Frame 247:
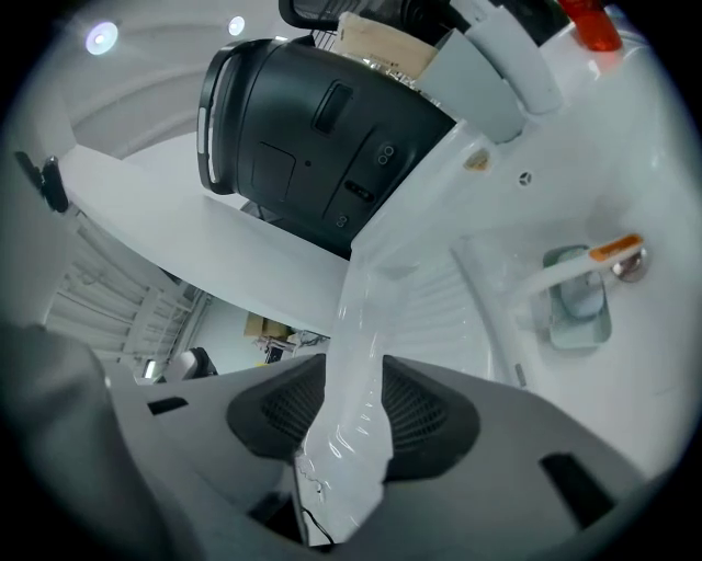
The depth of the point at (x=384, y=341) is 9.2 inches.
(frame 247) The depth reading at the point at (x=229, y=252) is 15.3 inches.
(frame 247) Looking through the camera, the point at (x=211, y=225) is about 15.1 inches away.
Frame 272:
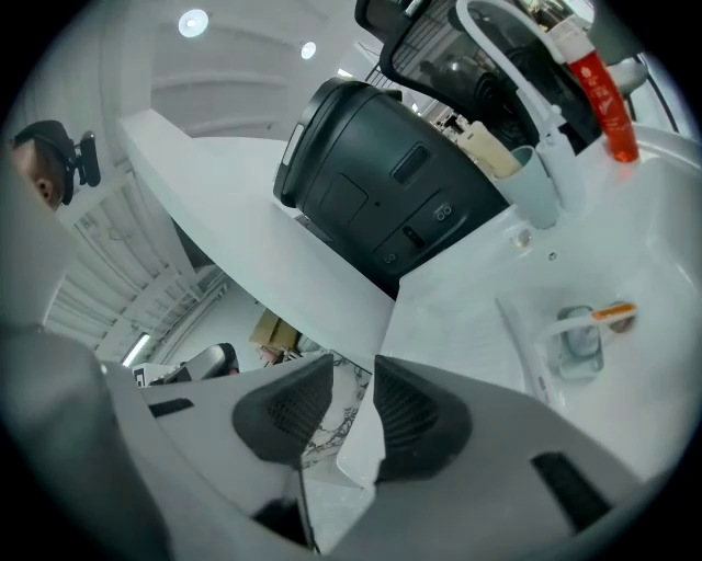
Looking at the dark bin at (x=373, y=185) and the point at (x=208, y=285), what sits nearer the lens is the dark bin at (x=373, y=185).
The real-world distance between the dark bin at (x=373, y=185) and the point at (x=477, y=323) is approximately 16.8 inches.
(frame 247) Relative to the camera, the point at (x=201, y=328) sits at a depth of 109.8 inches.
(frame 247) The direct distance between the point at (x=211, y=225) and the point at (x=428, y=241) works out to 21.9 inches.
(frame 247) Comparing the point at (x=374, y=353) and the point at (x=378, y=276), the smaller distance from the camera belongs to the point at (x=374, y=353).
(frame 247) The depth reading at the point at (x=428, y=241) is 8.4 inches.
